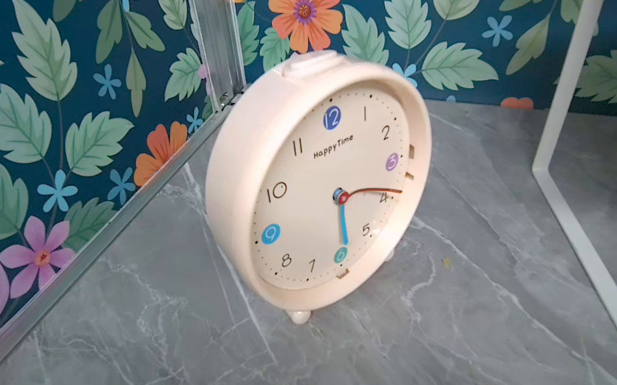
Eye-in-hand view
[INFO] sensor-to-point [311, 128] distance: 172 millimeters.
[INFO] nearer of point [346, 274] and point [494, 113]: Point [346, 274].
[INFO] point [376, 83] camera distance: 183 millimeters.
